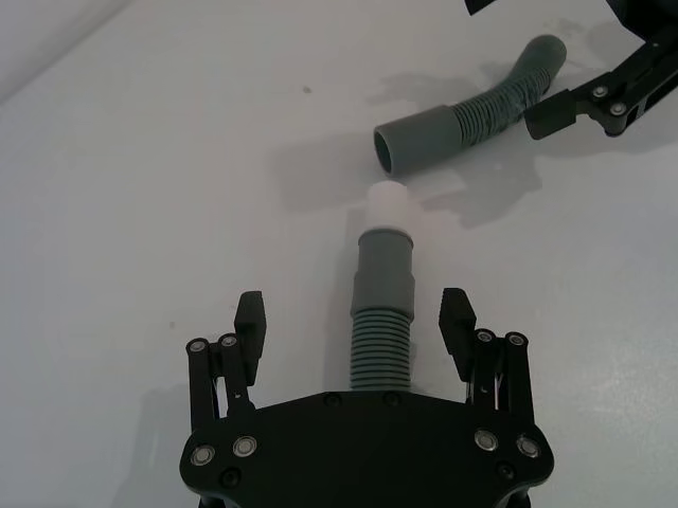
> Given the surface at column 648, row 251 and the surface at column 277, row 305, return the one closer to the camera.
the surface at column 277, row 305
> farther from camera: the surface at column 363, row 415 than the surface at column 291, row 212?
no
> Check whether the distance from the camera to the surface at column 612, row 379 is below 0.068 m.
no
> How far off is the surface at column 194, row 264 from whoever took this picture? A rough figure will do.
0.16 m
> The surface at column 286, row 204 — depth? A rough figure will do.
0.18 m
